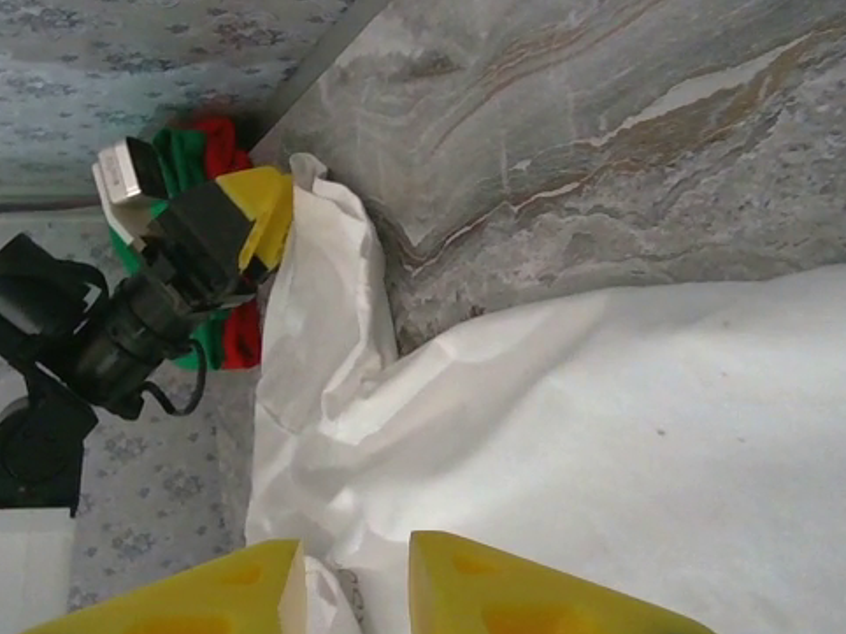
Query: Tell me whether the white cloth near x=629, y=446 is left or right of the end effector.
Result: right
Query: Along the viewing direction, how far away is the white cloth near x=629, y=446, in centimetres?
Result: 21
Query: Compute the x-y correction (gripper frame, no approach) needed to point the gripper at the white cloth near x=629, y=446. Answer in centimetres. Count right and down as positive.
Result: 9, 6
